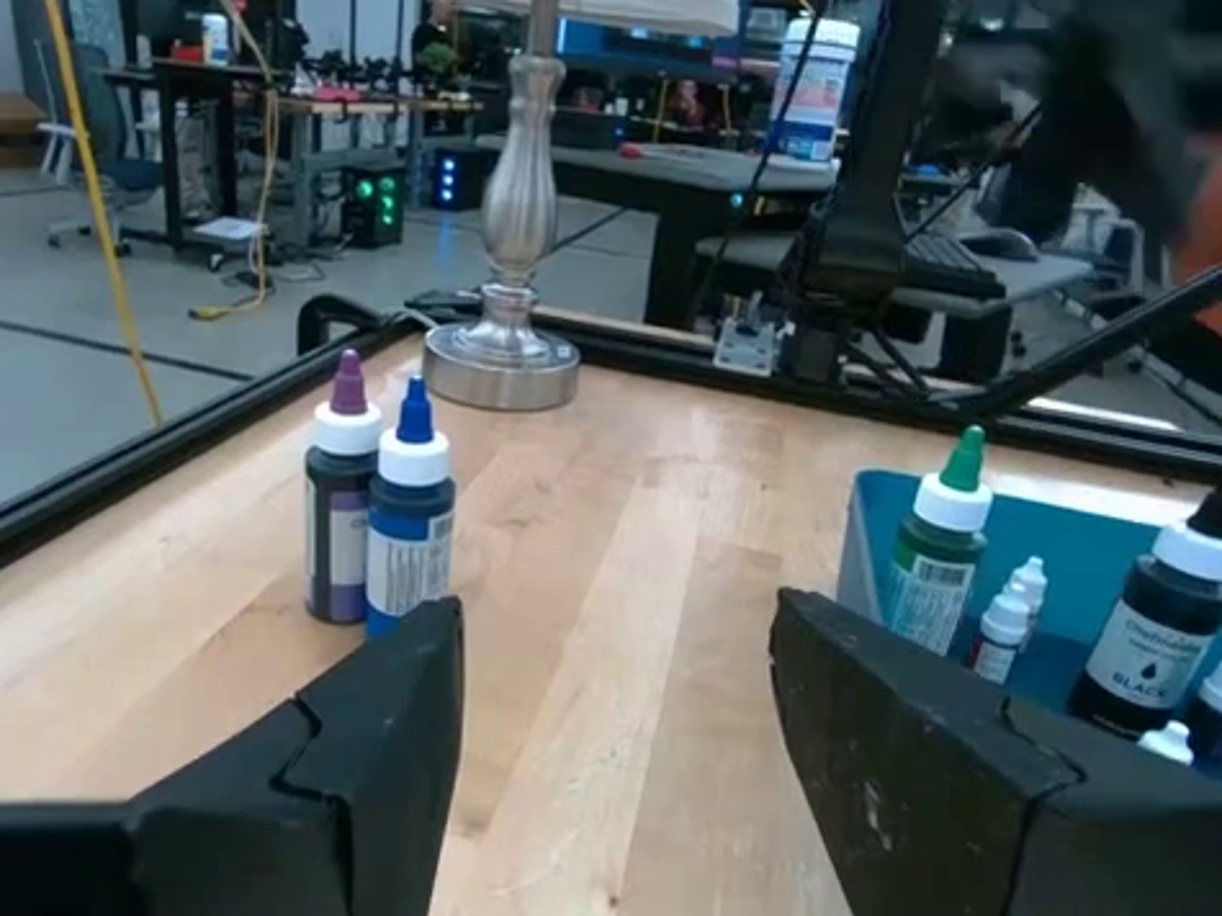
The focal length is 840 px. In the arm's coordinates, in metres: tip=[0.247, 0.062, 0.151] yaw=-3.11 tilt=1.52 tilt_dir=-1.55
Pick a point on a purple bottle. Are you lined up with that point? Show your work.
Purple bottle: at (338, 492)
Where the gripper would land, going straight down: below the image
Error right in the image ≈ -0.080 m
Error up in the image ≈ 0.218 m
Image right, in the arm's axes = (cos(yaw), sin(yaw)) = (cos(-3.11), sin(-3.11)) = (-1.000, -0.032)
Image up, in the arm's axes = (-sin(yaw), cos(yaw)) = (0.032, -1.000)
Move = error right × image right + error up × image up = -0.080 × (-1.000, -0.032) + 0.218 × (0.032, -1.000) = (0.087, -0.215) m
Target = tip + move = (0.247, 0.062) + (0.087, -0.215) = (0.334, -0.153) m
Distance to move = √(0.087² + (-0.215)²) = 0.232 m
Lined up (within 0.02 m)? 0.232 ≥ 0.02, so no
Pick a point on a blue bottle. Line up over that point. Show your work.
Blue bottle: at (410, 521)
Where the gripper would land, going straight down: below the image
Error right in the image ≈ -0.048 m
Error up in the image ≈ 0.199 m
Image right, in the arm's axes = (cos(yaw), sin(yaw)) = (cos(-3.11), sin(-3.11)) = (-1.000, -0.032)
Image up, in the arm's axes = (-sin(yaw), cos(yaw)) = (0.032, -1.000)
Move = error right × image right + error up × image up = -0.048 × (-1.000, -0.032) + 0.199 × (0.032, -1.000) = (0.054, -0.197) m
Target = tip + move = (0.247, 0.062) + (0.054, -0.197) = (0.301, -0.135) m
Distance to move = √(0.054² + (-0.197)²) = 0.204 m
Lined up before moving (within 0.02 m)? 0.204 ≥ 0.02, so no
